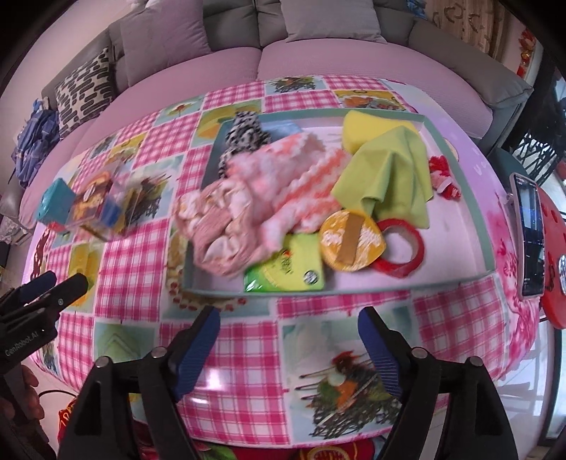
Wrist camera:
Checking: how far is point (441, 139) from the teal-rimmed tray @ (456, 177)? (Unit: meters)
Approximately 0.06 m.
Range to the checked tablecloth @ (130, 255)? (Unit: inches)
Approximately 9 in.
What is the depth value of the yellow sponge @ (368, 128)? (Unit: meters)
Approximately 0.21 m.
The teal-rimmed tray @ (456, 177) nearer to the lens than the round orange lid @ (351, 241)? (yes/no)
No.
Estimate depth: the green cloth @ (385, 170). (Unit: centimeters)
Approximately 15 cm.
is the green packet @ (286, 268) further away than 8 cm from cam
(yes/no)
Yes.
